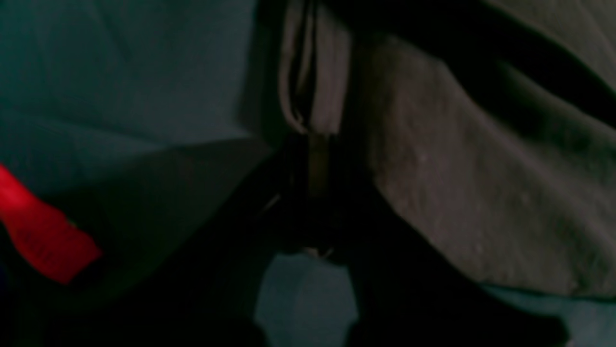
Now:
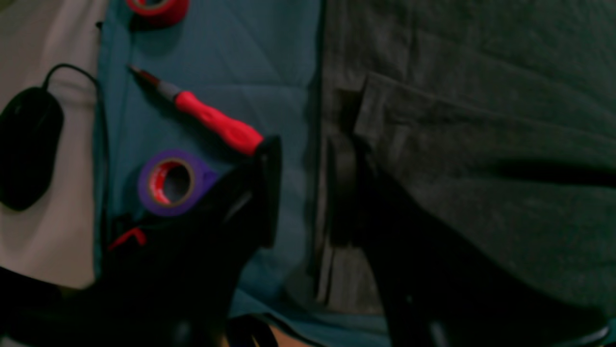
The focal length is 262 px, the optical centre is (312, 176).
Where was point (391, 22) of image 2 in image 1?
[350, 65]
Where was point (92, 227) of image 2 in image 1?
out of view
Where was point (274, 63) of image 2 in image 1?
[124, 89]
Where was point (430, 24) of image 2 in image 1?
[406, 85]
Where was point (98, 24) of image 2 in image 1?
out of view
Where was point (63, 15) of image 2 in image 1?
out of view
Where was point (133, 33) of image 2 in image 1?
out of view
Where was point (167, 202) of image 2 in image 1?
out of view
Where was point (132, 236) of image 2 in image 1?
out of view
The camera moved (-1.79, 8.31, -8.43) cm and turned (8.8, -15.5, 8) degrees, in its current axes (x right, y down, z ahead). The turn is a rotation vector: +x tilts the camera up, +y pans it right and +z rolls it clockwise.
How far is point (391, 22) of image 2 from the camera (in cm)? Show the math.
Same point in image 1: (350, 65)
Lens distortion: small
Without the rotation = (350, 65) rotated by (-8.8, 15.5, -8) degrees = (409, 95)
Shift in y = 95 - 22 = 73 px
Pixels from centre = 95 - 176 = -81 px
Depth = (focal length * move down - pixels from centre * move ahead) / shift = (262 * 8.31 - (-81) * (-8.43)) / 73 = (2177.22 - 682.83) / 73 = 1494.39 / 73 = 20.5 cm
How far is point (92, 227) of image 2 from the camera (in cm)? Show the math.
Same point in image 1: out of view, so can't triangulate
Depth by eye ≈ 21.7 cm
